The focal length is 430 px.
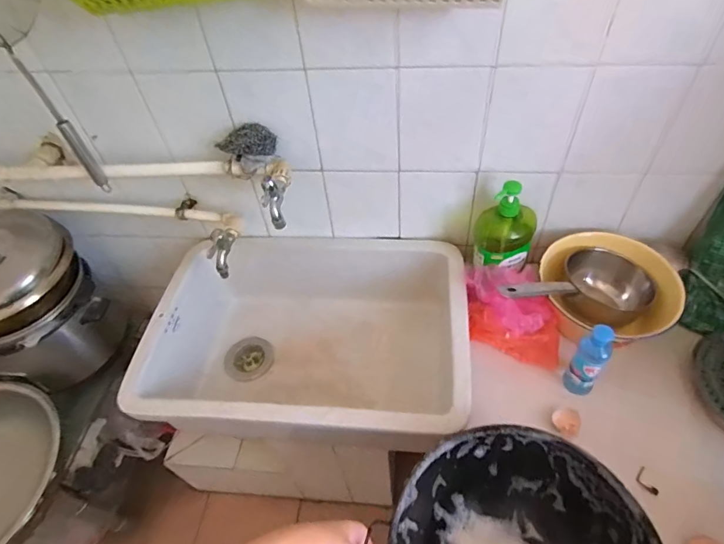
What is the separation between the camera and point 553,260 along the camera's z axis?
32.16 inches

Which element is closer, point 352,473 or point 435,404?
point 435,404

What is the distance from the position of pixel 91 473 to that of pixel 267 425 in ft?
1.414

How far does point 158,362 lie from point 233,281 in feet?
0.700

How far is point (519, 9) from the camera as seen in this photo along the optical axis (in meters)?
0.591

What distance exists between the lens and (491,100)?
690 mm

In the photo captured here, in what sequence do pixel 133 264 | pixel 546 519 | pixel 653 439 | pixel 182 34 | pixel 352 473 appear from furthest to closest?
pixel 352 473, pixel 133 264, pixel 182 34, pixel 653 439, pixel 546 519

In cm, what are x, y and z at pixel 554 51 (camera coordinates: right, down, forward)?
(28.7, -32.6, 62.5)

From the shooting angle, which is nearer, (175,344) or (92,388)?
(175,344)

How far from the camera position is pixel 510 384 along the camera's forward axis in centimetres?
90.5

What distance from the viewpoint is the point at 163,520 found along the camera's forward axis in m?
1.314

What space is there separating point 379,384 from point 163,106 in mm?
751

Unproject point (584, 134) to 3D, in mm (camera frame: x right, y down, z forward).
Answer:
(373, -229, 706)

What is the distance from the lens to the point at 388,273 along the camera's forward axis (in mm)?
1017

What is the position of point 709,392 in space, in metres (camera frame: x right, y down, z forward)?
(0.575, 0.198, 0.705)

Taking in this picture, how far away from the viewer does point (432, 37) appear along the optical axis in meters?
0.625

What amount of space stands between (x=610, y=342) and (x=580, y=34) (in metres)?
0.456

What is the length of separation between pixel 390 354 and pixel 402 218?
1.062 feet

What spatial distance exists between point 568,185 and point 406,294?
1.370ft

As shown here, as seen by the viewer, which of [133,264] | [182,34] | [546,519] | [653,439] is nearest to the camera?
[546,519]

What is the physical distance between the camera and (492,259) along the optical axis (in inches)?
32.56

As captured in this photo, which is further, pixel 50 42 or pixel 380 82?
pixel 380 82

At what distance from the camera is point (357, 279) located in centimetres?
102.2
